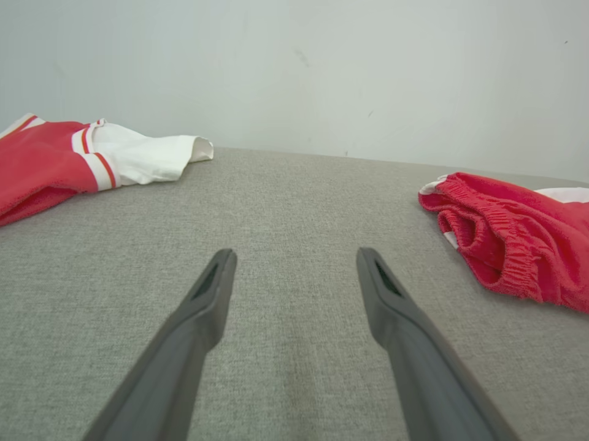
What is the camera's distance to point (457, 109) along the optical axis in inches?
25.46

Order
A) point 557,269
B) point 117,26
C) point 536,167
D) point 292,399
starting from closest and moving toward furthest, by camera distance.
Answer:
point 292,399
point 557,269
point 117,26
point 536,167

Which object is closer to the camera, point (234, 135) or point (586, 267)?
point (586, 267)

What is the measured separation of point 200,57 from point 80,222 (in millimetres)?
421

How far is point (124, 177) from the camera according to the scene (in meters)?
0.238

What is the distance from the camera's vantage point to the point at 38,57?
0.477m

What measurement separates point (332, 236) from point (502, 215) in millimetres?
119

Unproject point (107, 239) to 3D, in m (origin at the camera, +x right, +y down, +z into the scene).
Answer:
(-0.122, 0.012, 0.196)

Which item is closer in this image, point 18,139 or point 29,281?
point 29,281

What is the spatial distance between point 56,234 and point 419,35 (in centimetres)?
62.5

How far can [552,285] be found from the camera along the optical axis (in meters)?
0.197

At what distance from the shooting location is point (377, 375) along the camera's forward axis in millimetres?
155

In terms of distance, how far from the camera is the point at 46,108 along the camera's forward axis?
0.528 metres

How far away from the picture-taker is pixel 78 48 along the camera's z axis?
0.478 meters

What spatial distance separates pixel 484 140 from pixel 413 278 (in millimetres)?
651

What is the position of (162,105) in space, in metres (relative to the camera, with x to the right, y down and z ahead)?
(-0.246, -0.215, 0.553)

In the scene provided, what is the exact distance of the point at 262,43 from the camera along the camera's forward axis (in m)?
0.516

